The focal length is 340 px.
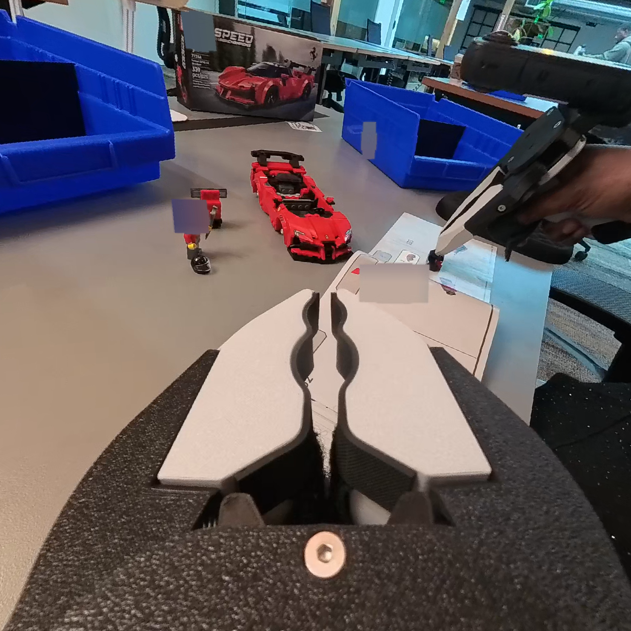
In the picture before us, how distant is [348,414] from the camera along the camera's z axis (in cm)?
7.6

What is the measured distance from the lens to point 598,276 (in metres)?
2.105

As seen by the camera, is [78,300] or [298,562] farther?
[78,300]

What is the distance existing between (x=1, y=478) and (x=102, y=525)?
132mm

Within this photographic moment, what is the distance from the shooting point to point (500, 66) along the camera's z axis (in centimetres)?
23.0

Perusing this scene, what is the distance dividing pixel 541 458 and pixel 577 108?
0.904 ft

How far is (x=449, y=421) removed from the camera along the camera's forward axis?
0.241ft

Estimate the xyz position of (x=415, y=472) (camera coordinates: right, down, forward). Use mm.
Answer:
(19, 29, 64)

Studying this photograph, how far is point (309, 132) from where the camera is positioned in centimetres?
70.3

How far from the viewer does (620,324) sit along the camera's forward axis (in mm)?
414

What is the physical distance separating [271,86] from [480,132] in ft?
1.350

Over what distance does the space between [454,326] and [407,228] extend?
20.7 centimetres

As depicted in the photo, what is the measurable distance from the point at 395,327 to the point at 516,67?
24.0cm

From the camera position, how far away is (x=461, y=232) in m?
0.304

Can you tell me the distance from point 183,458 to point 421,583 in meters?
0.047

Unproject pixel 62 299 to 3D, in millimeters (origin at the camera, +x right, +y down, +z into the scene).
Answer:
(-162, -11, 228)

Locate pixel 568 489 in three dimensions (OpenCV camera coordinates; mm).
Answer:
(46, 31, 60)

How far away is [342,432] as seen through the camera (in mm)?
72

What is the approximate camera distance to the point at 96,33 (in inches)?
151.40
